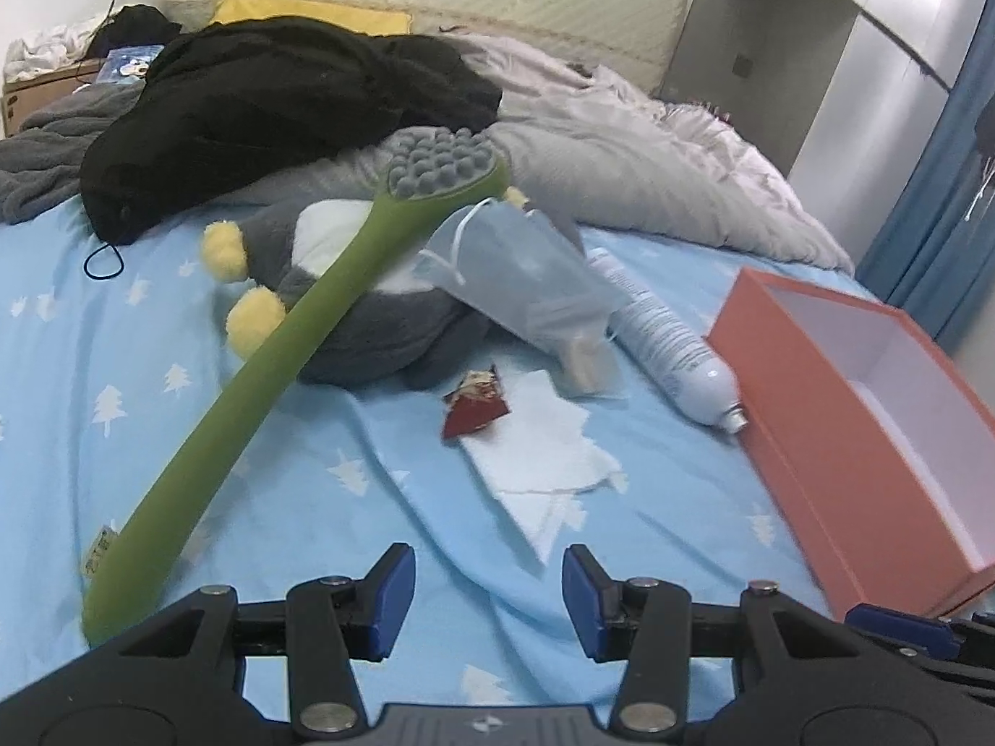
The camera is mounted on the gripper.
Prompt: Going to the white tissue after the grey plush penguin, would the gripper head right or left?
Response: right

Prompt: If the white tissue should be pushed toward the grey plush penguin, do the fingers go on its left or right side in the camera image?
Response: right

